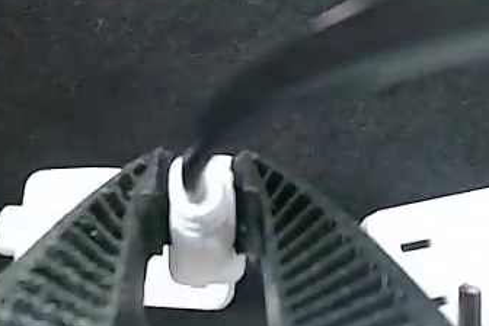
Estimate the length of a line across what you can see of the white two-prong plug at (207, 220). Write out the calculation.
Actual span ≈ 1.2 cm
Endpoints: (169, 222), (234, 220)
Span in pixels = √((234 − 169)² + (222 − 220)²) = 65 px
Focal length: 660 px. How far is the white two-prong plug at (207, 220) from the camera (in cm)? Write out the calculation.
Distance = focal length × actual span ÷ span in pixels = 660 × 1.2 ÷ 65 = 12.2 cm
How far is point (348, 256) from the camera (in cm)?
10.1
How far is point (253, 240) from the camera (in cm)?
12.0
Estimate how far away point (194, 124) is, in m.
0.173
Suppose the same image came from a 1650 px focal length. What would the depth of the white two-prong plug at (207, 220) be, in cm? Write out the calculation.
Distance = focal length × actual span ÷ span in pixels = 1650 × 1.2 ÷ 65 = 30.5 cm
